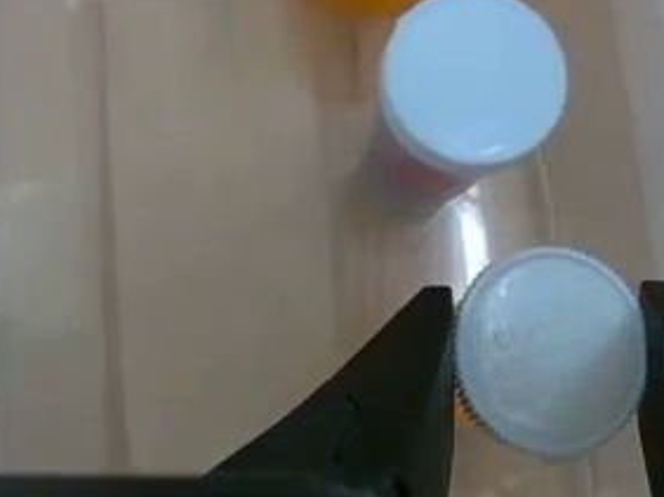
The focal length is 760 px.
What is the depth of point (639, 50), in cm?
18.5
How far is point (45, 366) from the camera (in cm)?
15.1
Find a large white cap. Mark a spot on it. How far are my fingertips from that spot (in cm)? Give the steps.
Where the fingertips would meet: at (515, 308), depth ≈ 10.9 cm
Large white cap: at (472, 64), depth ≈ 10.6 cm
Ahead = object depth − fingertip depth = 10.6 − 10.9 = -0.3 cm
Right of the fingertips ≈ -0.6 cm
Down from the fingertips ≈ -3.4 cm
Straight-line distance = √(ahead² + right² + down²) = √((-0.3)² + (-0.6)² + (-3.4)²) = 3.5 cm
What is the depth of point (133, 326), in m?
0.155
